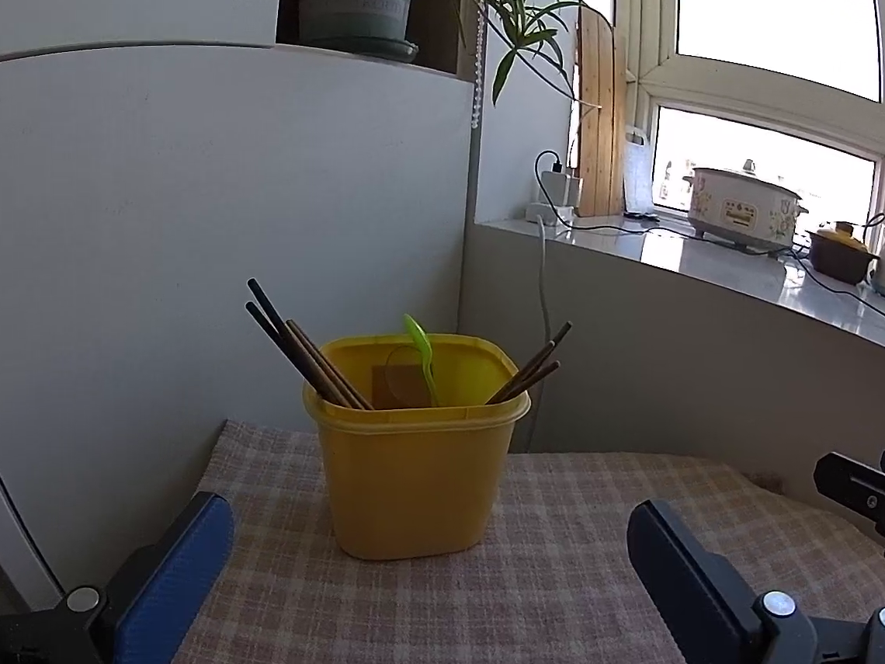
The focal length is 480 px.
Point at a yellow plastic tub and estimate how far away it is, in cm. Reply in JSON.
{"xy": [417, 464], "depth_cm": 29.3}
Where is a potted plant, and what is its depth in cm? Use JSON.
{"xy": [359, 2], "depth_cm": 40.6}
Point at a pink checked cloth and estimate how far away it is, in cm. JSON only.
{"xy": [463, 651], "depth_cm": 27.1}
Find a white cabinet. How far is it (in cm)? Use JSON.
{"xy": [192, 200], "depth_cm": 35.2}
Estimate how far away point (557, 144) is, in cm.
76.1
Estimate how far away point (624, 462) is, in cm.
46.8
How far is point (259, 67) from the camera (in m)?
0.346
